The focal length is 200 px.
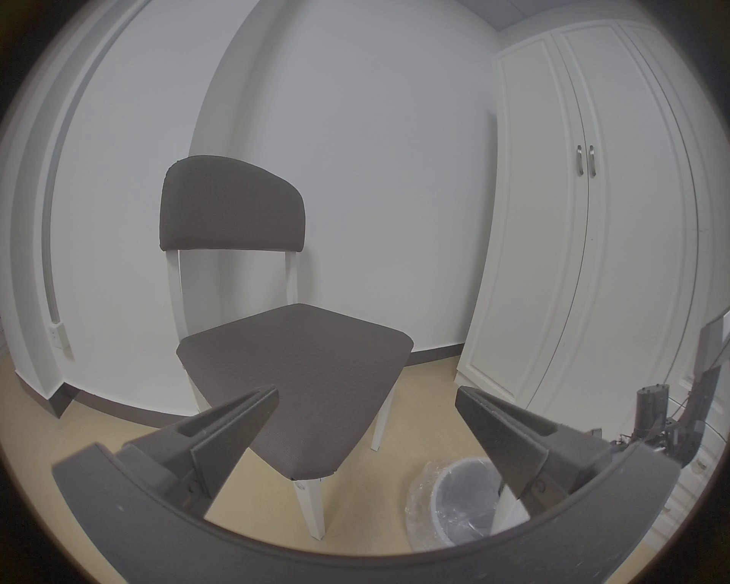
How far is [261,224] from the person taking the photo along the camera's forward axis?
427 mm

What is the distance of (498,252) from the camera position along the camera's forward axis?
72.3 centimetres

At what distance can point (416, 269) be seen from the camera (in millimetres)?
908

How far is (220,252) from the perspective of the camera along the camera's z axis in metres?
0.59

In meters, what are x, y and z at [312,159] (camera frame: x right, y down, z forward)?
(-0.193, -0.489, 0.622)

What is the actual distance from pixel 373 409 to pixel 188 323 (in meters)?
0.46

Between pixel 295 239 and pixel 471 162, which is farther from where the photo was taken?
pixel 471 162

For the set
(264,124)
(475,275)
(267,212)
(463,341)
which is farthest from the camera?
(463,341)

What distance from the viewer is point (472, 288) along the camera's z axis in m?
1.08

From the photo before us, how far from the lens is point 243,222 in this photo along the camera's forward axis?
1.250 ft

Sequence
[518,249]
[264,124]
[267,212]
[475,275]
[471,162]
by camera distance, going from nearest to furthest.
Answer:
[267,212] → [264,124] → [518,249] → [471,162] → [475,275]

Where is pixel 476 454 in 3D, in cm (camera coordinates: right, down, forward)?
(40.1, 57.9, 51.4)

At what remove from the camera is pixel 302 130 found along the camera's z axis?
0.57m

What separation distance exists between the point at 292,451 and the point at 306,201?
0.72 metres

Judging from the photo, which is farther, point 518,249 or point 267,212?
point 518,249

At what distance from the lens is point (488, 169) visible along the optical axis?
2.940 ft

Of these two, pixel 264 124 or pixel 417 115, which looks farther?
pixel 417 115

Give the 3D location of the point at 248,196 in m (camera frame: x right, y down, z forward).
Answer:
(-0.266, -0.221, 0.381)

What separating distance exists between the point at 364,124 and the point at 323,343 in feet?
2.70

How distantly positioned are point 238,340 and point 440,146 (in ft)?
3.58

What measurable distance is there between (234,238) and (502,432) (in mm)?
489

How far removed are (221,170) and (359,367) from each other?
477 millimetres

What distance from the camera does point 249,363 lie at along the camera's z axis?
0.28m
